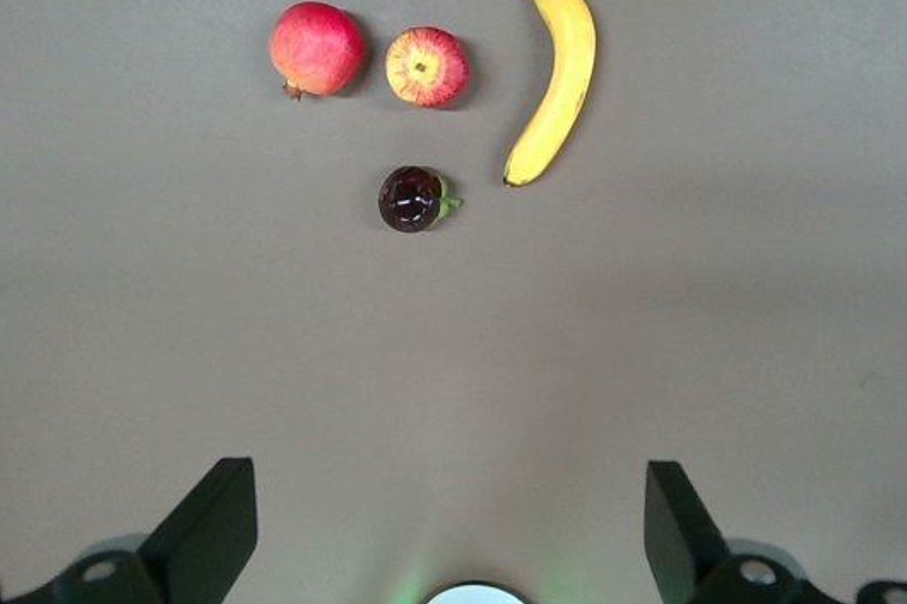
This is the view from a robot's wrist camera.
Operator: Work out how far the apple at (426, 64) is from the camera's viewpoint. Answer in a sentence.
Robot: The depth is 560mm.
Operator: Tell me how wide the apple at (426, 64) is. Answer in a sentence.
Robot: I'd put it at 70mm.
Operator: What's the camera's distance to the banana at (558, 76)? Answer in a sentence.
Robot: Its depth is about 581mm.
